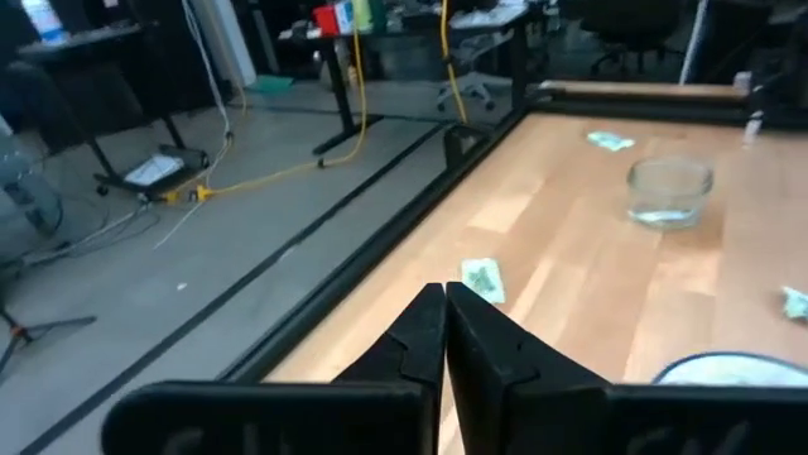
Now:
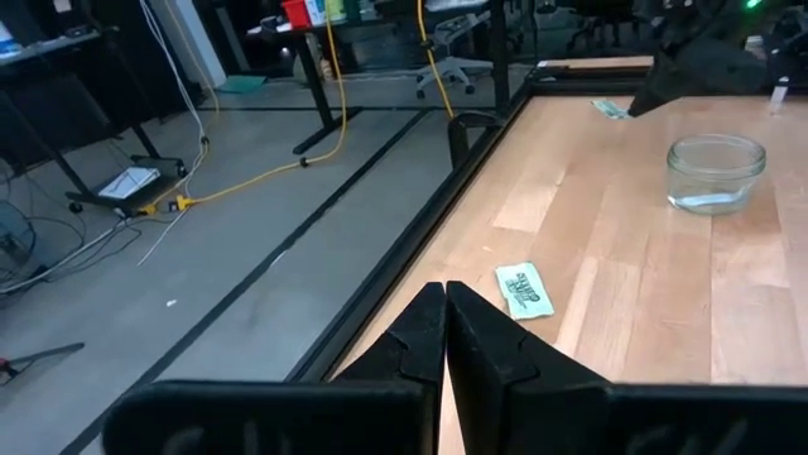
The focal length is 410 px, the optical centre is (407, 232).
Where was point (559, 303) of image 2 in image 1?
[512, 294]
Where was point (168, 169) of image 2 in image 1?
[192, 160]
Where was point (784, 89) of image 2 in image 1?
[758, 122]
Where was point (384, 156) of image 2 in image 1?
[399, 163]
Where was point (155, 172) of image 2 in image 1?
[179, 162]
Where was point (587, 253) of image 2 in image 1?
[545, 254]
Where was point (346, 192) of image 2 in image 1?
[359, 196]
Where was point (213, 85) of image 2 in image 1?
[243, 83]
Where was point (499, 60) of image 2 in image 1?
[518, 78]
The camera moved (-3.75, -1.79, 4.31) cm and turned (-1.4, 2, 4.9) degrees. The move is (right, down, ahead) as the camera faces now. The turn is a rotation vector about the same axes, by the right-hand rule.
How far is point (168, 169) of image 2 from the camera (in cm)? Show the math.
Same point in image 1: (192, 160)
Lens distortion: small
With the camera's turn undone = (192, 160) rotated by (1.4, -2, -4.9) degrees = (167, 168)
Disparity in x = 167 - 168 = -1 px, too small to triangulate
Depth by eye ≈ 311.9 cm
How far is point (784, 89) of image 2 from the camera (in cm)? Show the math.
Same point in image 1: (758, 122)
Lens distortion: small
With the camera's turn undone = (758, 122) rotated by (1.4, -2, -4.9) degrees = (726, 86)
Disparity in x = 726 - 784 = -58 px
Pixels from centre = 726 - 407 = 319 px
Depth = (focal length * move right - pixels from centre * move ahead) / disparity = (410 * (-3.75) - 319 * 4.31) / (-58) = (-1537.5 - 1374.89) / (-58) = -2912.39 / (-58) = 50.2 cm
